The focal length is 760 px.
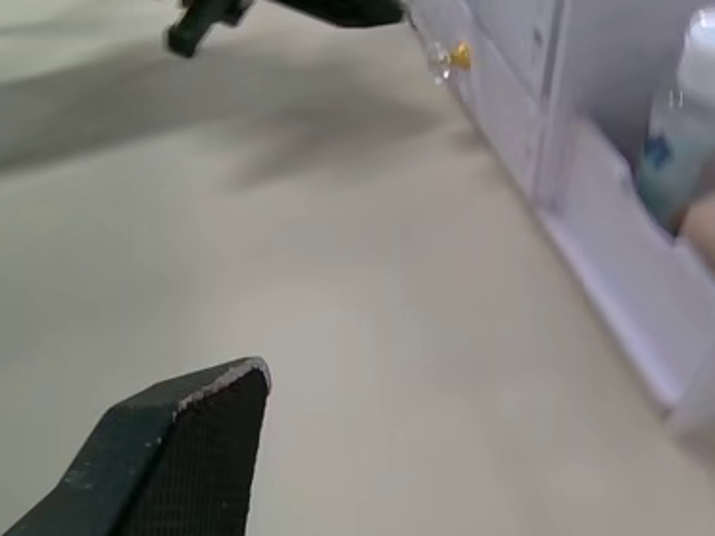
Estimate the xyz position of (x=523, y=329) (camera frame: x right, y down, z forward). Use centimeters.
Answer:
(6.9, 2.5, 30.6)

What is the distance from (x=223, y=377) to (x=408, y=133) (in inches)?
11.55

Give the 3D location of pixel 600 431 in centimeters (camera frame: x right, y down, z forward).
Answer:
(9.3, 6.3, 27.6)

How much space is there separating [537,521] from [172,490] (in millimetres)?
215

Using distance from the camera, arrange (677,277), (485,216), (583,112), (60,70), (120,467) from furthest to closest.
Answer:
(60,70)
(485,216)
(583,112)
(677,277)
(120,467)

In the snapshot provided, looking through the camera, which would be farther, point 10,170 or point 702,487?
point 10,170

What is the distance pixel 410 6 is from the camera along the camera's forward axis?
1.316ft

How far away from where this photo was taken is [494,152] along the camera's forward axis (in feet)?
1.19

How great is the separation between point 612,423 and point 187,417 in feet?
0.77

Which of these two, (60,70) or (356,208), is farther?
(60,70)

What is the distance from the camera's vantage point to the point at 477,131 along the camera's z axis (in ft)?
1.22

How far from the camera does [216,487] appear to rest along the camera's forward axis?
8.3cm

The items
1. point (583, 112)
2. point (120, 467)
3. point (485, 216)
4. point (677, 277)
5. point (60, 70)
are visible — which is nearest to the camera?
point (120, 467)

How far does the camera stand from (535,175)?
1.039ft

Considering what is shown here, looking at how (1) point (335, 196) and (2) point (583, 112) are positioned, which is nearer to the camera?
(2) point (583, 112)

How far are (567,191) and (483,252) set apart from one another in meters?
0.05

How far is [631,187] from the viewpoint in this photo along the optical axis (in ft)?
0.88

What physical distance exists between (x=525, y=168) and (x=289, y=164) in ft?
0.37

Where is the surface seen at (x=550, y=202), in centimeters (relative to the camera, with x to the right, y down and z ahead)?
(8.4, -2.9, 32.1)

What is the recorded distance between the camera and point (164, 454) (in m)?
0.07

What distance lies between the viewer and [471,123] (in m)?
0.37

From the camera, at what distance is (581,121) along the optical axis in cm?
28.1

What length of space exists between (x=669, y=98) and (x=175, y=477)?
23.2 cm
